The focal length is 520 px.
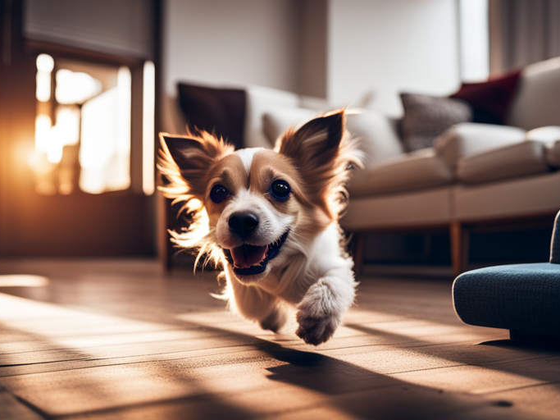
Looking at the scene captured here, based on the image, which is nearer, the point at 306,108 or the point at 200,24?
the point at 306,108

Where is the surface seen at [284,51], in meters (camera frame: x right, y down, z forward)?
(0.06, -1.93, 6.36)

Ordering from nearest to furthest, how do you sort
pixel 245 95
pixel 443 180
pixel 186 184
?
1. pixel 186 184
2. pixel 443 180
3. pixel 245 95

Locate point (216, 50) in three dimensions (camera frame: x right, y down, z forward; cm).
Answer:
(-73, -182, 599)

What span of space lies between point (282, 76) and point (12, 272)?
3916 millimetres

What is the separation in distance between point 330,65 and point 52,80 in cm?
298

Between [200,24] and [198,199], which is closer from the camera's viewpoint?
[198,199]

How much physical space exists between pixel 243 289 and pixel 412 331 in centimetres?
42

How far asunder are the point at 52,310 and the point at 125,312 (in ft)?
0.86

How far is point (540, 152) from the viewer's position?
235 centimetres

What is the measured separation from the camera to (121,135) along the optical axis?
19.6 ft

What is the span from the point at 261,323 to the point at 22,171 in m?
4.89

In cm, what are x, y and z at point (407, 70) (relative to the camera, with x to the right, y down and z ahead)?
(151, -165, 616)

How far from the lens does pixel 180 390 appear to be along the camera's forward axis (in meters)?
0.75

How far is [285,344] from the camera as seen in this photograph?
1146 mm

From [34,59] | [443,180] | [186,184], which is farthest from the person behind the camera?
[34,59]

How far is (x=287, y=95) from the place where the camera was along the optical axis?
381 cm

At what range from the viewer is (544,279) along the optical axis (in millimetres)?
968

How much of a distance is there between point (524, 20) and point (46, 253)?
5.59 metres

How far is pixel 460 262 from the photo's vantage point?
8.76 ft

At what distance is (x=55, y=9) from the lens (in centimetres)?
533

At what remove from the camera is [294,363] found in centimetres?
93

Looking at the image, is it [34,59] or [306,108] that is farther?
[34,59]
